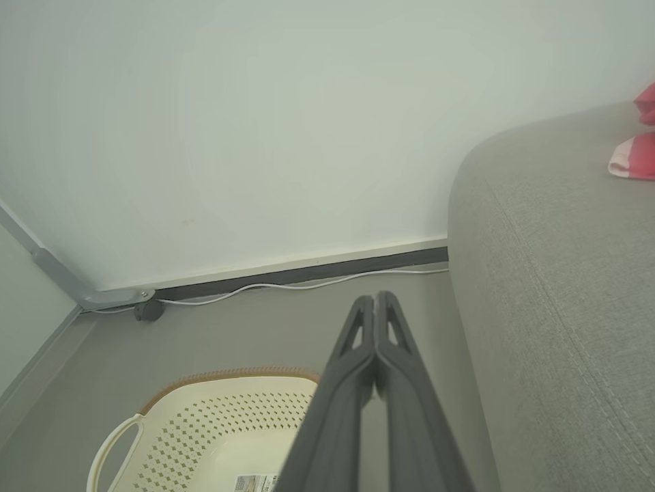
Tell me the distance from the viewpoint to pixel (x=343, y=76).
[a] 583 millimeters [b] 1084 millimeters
[a] 583 millimeters
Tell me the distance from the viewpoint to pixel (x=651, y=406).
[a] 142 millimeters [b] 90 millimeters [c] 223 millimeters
[a] 142 millimeters
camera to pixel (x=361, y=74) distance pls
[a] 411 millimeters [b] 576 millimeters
[b] 576 millimeters
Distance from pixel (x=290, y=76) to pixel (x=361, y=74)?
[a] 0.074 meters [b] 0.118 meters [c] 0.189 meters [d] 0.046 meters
[b] 0.118 meters
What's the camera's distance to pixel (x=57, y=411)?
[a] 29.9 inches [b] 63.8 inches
[a] 29.9 inches
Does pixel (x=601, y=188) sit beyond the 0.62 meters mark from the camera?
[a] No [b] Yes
[a] No
